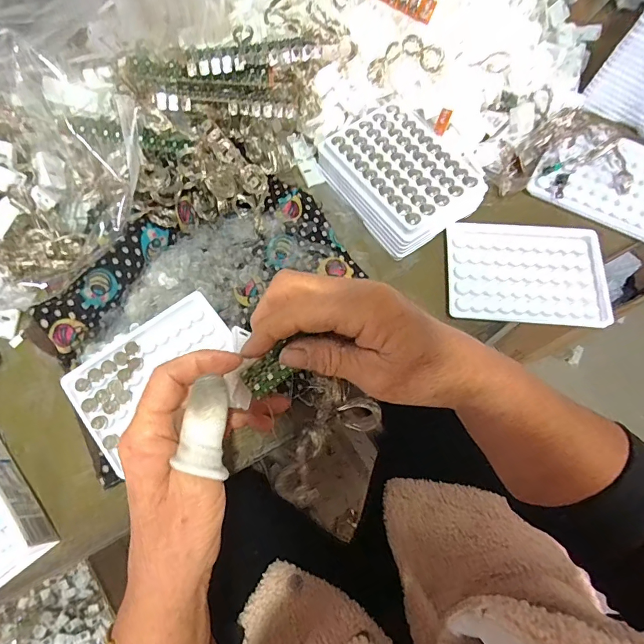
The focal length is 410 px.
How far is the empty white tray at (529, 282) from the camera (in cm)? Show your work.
Opposite edges: (447, 271), (606, 279)
Actual size ≈ 14.0 cm
Size in the image = √((606 - 447)² + (279 - 271)²) = 159 px
Depth = focal length · actual size / size in the image = 410 · 14.0 / 159 = 36.1 cm
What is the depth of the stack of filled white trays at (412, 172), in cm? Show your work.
Opposite edges: (352, 121), (444, 230)
Actual size ≈ 13.2 cm
Size in the image = √((444 - 352)² + (230 - 121)²) = 143 px
Depth = focal length · actual size / size in the image = 410 · 13.2 / 143 = 37.8 cm
